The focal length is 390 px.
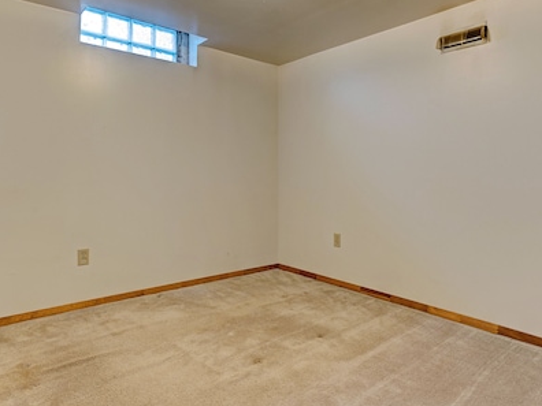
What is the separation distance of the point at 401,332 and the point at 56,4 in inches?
120

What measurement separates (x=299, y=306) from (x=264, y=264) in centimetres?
111

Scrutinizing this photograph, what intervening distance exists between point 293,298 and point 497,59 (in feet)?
7.09

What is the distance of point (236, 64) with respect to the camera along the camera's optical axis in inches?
142

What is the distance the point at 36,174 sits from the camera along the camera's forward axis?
8.62 feet

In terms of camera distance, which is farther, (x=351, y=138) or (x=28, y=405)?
(x=351, y=138)

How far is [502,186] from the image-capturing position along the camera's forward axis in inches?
92.6

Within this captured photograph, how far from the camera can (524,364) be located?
2.03m

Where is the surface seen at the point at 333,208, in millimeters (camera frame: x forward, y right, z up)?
(3463, 554, -38)

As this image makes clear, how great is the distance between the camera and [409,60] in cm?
279

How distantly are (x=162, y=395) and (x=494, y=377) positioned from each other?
1535mm

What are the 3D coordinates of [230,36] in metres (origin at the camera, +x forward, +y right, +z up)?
(3.07, -0.32, 1.35)

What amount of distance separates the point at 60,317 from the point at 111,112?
1452 mm

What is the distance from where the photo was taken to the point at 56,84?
265cm

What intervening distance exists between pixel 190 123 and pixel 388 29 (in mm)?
1763

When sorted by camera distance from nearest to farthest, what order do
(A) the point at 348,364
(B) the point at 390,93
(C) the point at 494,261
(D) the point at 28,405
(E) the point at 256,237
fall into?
(D) the point at 28,405 < (A) the point at 348,364 < (C) the point at 494,261 < (B) the point at 390,93 < (E) the point at 256,237

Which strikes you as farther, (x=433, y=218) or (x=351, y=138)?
(x=351, y=138)

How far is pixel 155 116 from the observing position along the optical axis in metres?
3.13

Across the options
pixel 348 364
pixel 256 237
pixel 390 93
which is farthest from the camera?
pixel 256 237

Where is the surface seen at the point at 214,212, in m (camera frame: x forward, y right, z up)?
(3.55, -0.50, -0.07)

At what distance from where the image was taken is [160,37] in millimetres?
3160

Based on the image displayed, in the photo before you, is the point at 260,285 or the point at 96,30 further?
the point at 260,285

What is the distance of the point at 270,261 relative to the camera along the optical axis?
4.02 metres
